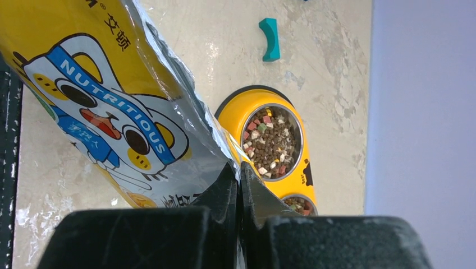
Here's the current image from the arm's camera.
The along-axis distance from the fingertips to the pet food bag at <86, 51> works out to 0.040 metres.
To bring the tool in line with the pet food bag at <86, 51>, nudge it left.
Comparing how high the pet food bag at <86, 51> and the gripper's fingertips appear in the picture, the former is higher.
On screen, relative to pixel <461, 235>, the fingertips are higher.
